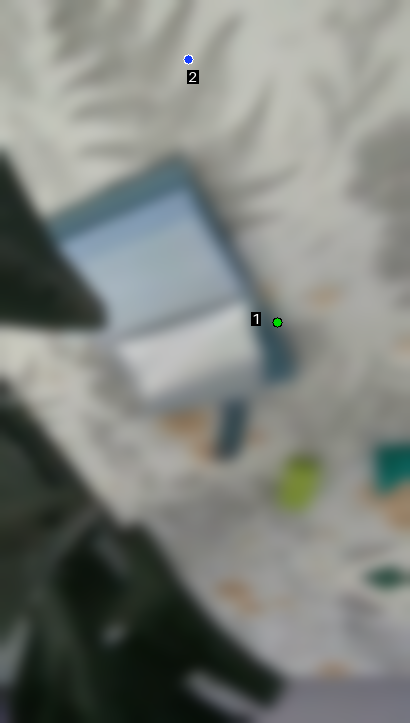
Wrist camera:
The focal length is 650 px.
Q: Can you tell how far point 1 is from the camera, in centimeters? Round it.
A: approx. 39 cm
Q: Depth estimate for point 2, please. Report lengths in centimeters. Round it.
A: approx. 30 cm
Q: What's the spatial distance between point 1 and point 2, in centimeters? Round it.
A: approx. 16 cm
